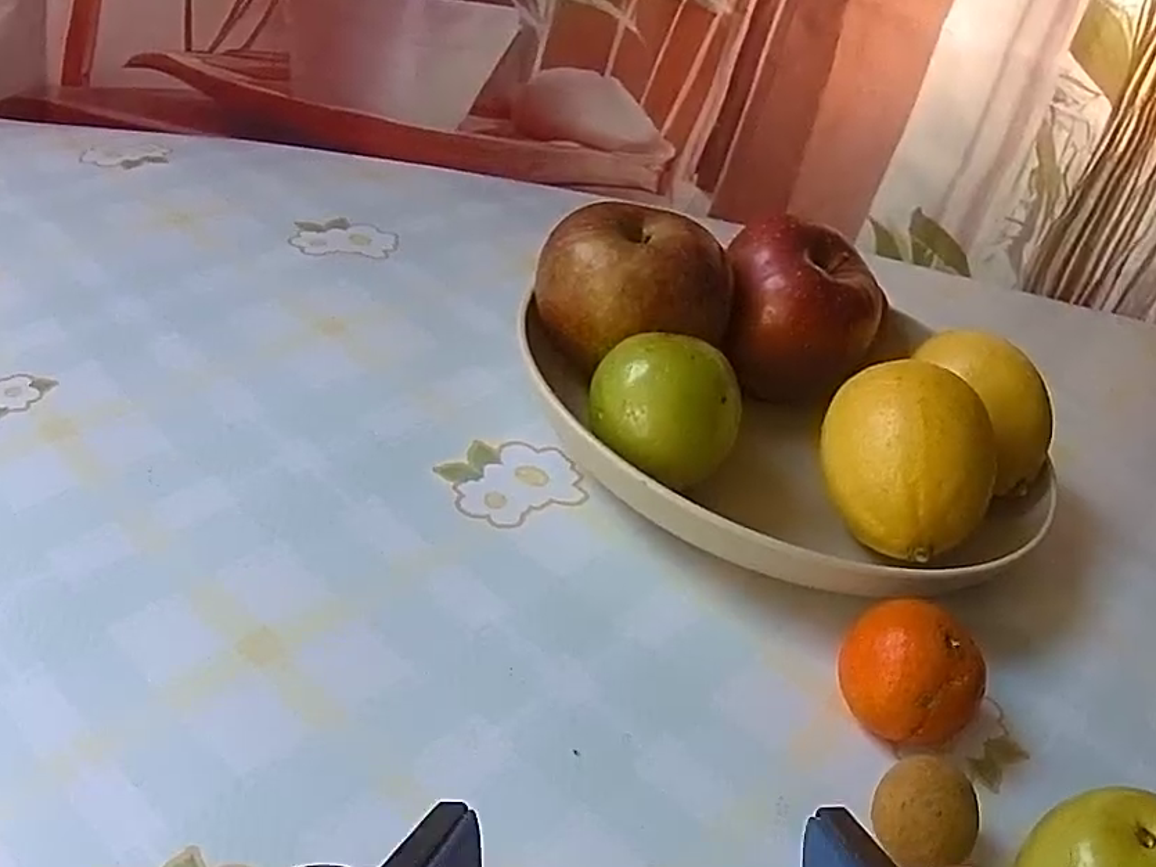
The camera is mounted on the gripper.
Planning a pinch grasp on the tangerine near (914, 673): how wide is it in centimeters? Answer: 3.9 cm
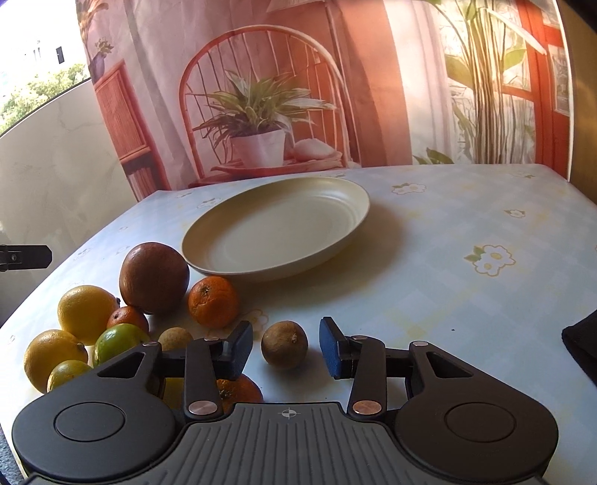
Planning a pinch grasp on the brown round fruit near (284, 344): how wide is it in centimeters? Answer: 2.3 cm
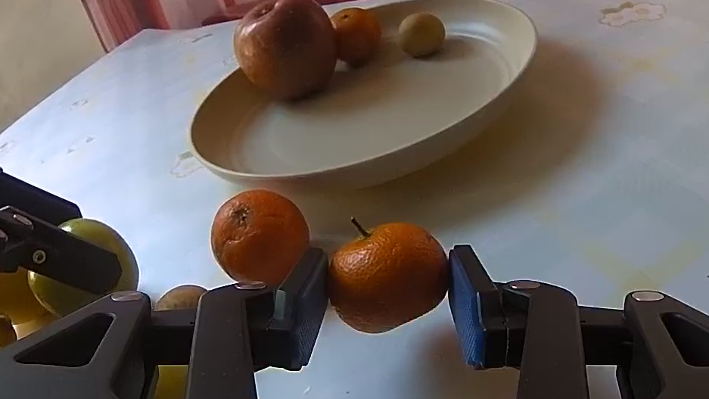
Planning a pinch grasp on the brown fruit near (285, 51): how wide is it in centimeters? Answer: 6.0 cm
